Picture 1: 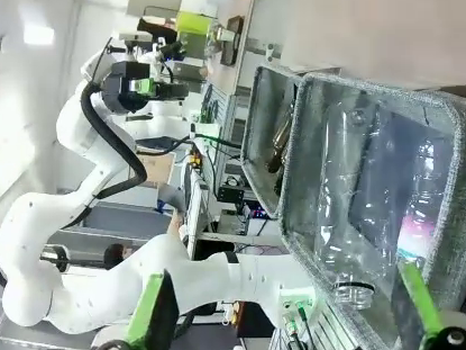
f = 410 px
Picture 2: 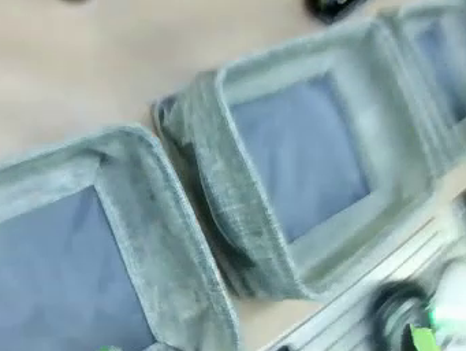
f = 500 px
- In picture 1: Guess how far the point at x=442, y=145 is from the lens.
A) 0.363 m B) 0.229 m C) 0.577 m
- A
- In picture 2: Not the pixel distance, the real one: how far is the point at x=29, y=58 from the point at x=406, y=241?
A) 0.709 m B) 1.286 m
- A
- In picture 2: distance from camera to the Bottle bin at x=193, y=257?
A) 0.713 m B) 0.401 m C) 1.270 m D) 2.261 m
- B
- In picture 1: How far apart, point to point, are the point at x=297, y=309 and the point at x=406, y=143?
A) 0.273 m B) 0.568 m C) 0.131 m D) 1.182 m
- B
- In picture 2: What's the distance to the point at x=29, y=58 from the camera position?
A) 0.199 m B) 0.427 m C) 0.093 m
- B
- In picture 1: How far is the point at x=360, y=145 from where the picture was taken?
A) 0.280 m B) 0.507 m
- B
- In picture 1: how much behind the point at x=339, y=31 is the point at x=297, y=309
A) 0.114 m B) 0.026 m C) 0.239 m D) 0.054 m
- C
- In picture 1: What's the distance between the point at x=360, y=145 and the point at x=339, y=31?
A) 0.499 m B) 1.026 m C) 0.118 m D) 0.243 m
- D
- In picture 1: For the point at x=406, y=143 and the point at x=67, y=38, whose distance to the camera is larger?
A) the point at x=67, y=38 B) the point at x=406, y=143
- A
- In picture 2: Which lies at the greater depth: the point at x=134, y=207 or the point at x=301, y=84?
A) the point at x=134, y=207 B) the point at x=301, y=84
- B
